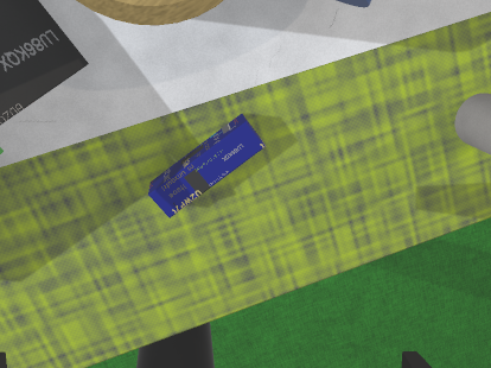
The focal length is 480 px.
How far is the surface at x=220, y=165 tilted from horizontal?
0°

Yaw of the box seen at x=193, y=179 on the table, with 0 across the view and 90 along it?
36°

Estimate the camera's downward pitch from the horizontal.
68°

